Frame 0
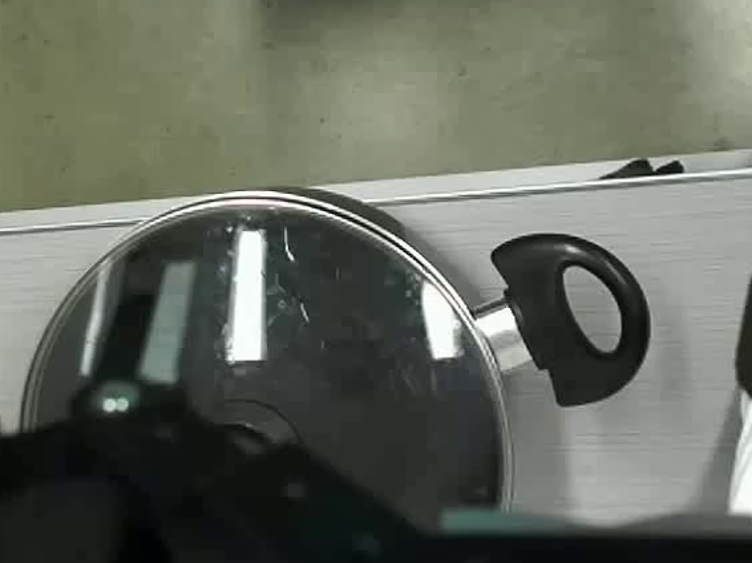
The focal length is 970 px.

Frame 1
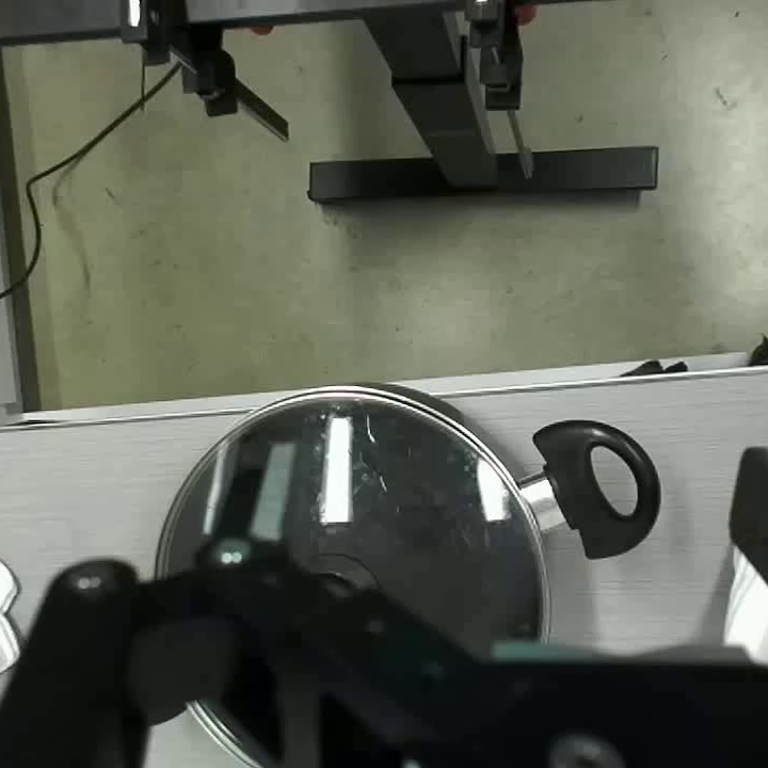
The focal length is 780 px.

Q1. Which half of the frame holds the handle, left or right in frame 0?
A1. right

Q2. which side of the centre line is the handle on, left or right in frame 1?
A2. right

